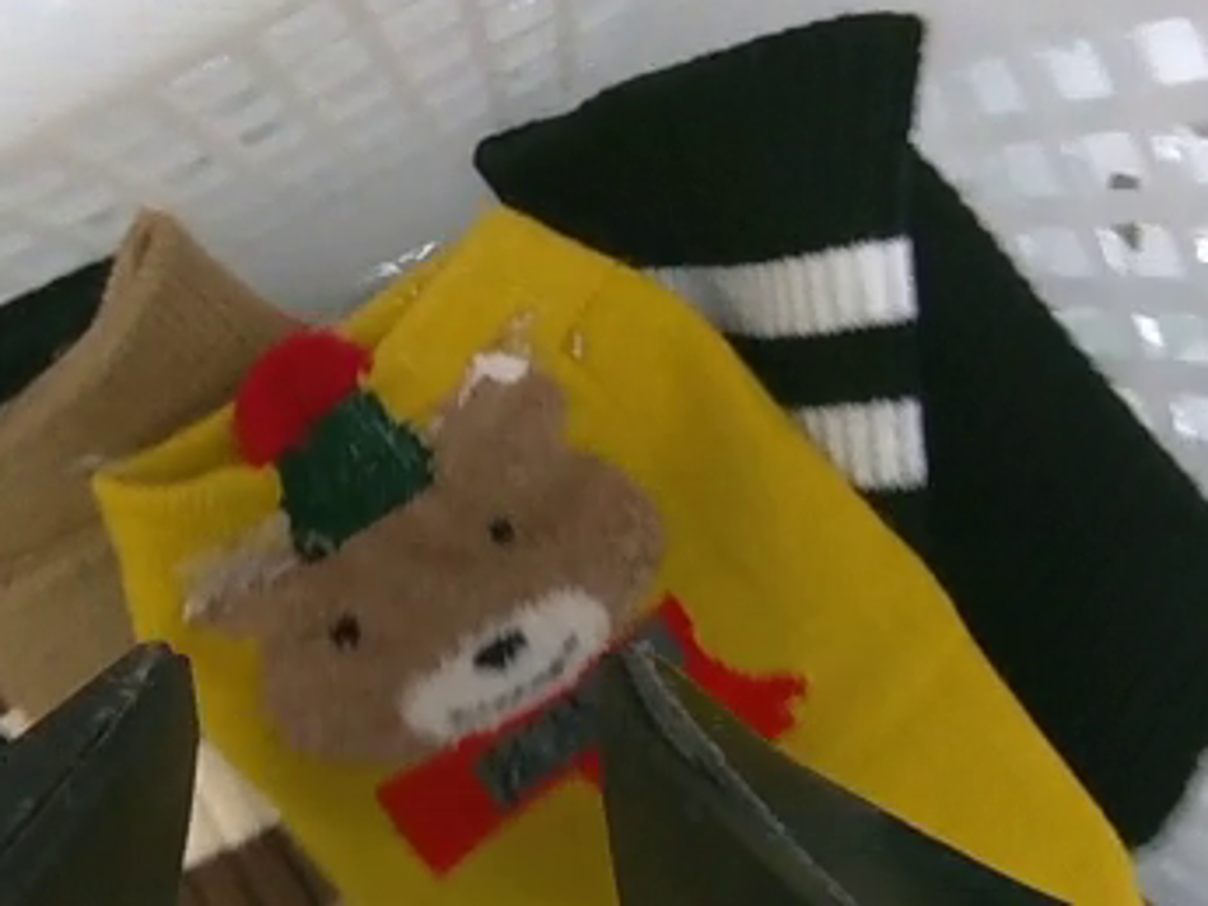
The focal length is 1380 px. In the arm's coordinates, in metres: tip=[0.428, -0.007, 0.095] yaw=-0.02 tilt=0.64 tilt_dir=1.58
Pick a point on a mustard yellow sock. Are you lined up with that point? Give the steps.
Mustard yellow sock: pixel (449, 494)
Going straight down, the gripper lands at: (390, 665)
Offset right in the picture: about 0.007 m
Offset up in the picture: about 0.017 m
Picture right, in the arm's axes = (cos(yaw), sin(yaw)) = (cos(-0.02), sin(-0.02)) = (1.000, -0.020)
Picture up, in the arm's axes = (-sin(yaw), cos(yaw)) = (0.020, 1.000)
Move = offset right * picture right + offset up * picture up = 0.007 * (1.000, -0.020) + 0.017 * (0.020, 1.000) = (0.007, 0.017) m
Target = tip + move = (0.428, -0.007) + (0.007, 0.017) = (0.435, 0.010) m
Distance to move = sqrt(0.007^2 + 0.017^2) = 0.018 m
Lined up (within 0.02 m)? 0.018 < 0.02, so yes
